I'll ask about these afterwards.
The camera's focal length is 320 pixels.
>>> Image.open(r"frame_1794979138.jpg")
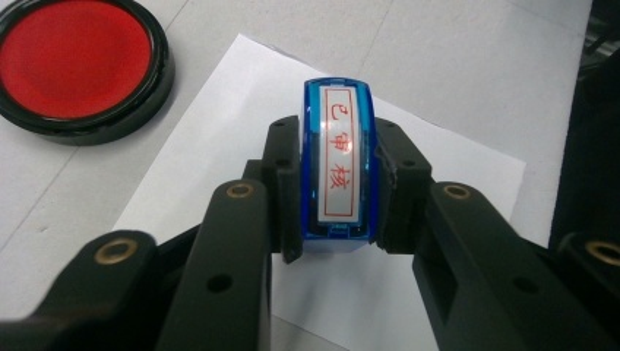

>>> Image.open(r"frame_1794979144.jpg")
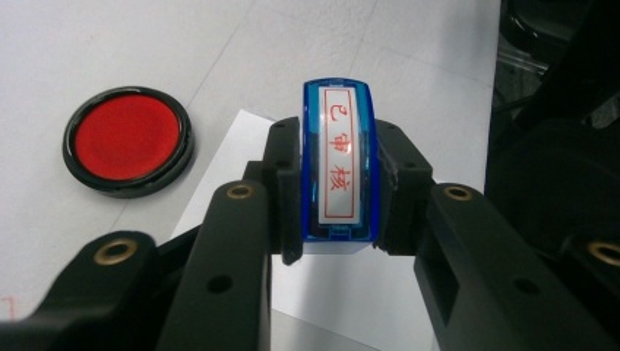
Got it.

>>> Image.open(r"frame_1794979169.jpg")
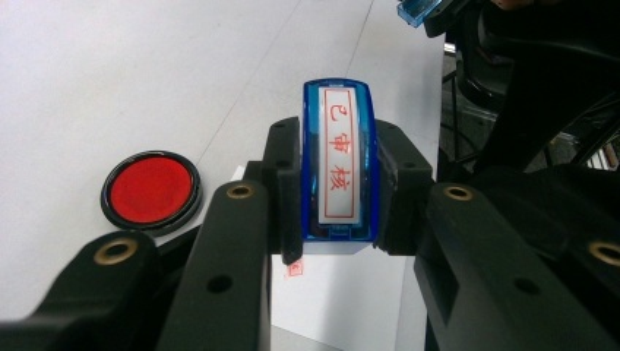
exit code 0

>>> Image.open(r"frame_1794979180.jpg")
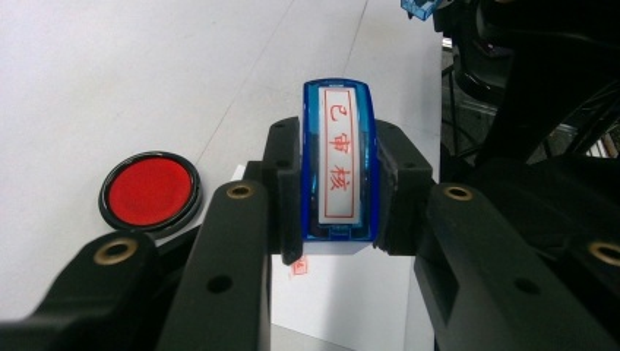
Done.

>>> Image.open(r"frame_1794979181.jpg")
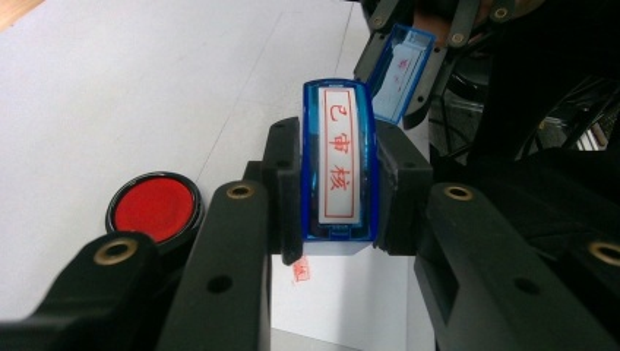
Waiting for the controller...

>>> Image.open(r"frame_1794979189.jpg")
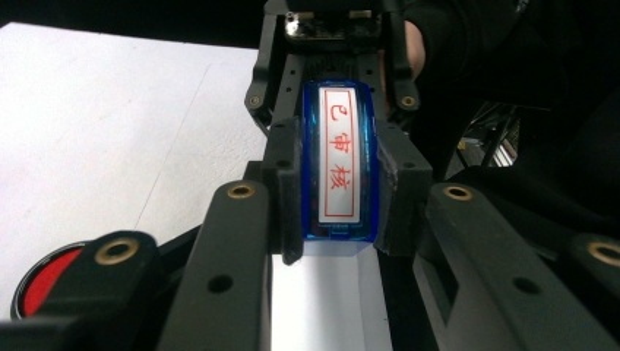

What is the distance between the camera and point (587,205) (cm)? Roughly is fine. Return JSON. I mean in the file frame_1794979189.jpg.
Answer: {"estimate_cm": 28}
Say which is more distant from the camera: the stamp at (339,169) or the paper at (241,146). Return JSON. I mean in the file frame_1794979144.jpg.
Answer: {"estimate": "paper"}
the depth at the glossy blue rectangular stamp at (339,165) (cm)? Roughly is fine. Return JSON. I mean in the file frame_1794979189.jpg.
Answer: {"estimate_cm": 10}
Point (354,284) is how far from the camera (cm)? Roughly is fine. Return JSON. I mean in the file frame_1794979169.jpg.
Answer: {"estimate_cm": 22}
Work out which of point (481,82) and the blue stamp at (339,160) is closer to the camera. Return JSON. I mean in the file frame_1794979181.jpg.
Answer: {"estimate": "blue stamp at (339,160)"}
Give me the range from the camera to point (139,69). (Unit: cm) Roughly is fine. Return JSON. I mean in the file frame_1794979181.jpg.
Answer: {"estimate_cm": 35}
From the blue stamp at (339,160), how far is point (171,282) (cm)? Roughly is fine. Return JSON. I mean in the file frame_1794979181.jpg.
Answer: {"estimate_cm": 6}
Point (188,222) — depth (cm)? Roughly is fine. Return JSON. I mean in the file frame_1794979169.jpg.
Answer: {"estimate_cm": 23}
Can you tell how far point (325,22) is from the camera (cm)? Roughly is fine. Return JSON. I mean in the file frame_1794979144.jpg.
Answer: {"estimate_cm": 25}
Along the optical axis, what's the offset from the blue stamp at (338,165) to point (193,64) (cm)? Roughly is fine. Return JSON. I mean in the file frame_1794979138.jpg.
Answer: {"estimate_cm": 5}
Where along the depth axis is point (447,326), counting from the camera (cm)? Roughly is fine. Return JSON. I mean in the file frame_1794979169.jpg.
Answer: {"estimate_cm": 7}
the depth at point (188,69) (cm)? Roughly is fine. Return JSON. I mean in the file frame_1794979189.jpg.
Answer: {"estimate_cm": 43}
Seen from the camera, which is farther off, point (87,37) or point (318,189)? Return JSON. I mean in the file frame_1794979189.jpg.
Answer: {"estimate": "point (87,37)"}
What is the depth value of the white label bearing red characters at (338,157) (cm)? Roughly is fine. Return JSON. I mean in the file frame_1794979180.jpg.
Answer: {"estimate_cm": 10}
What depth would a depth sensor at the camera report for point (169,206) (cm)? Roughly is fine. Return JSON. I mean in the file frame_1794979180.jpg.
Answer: {"estimate_cm": 22}
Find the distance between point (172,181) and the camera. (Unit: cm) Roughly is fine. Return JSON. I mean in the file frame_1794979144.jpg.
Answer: {"estimate_cm": 18}
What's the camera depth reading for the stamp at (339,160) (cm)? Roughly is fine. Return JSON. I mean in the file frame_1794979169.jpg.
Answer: {"estimate_cm": 10}
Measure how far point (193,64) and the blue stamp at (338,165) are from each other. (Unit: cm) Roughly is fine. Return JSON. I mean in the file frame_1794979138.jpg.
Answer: {"estimate_cm": 9}
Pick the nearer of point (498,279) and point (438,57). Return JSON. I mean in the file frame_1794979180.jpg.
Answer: {"estimate": "point (498,279)"}
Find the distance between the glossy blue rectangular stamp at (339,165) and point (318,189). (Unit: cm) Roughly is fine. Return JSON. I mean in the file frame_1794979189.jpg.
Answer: {"estimate_cm": 1}
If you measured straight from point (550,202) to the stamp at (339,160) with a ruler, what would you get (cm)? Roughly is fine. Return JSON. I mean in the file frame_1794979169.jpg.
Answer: {"estimate_cm": 27}
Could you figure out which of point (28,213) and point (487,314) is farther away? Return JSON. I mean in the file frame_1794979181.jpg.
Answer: {"estimate": "point (28,213)"}
